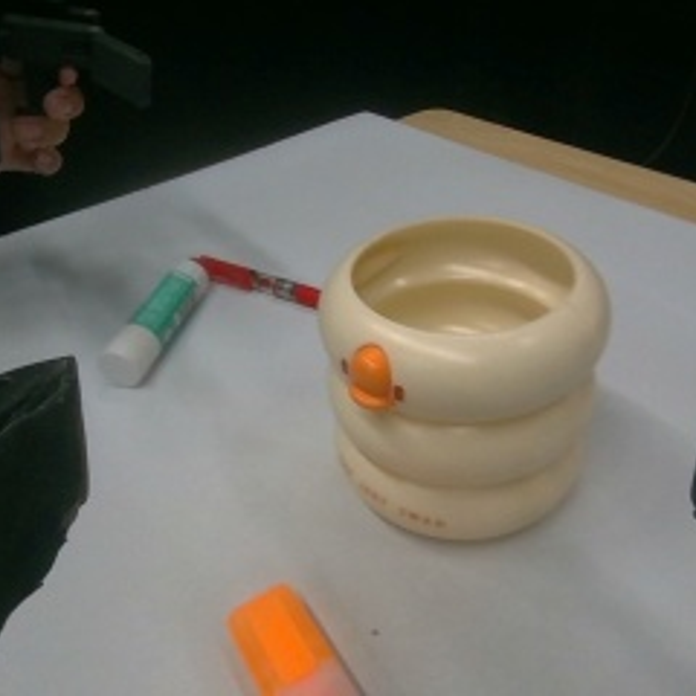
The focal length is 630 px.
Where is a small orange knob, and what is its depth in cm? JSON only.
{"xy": [372, 392], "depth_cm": 20.4}
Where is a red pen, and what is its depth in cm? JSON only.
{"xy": [227, 274], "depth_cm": 41.8}
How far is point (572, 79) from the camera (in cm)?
144.5
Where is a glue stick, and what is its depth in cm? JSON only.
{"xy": [134, 349], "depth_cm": 33.9}
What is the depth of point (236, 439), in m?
0.309
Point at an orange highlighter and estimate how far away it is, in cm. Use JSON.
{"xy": [297, 668], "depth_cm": 20.2}
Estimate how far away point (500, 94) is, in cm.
154.4
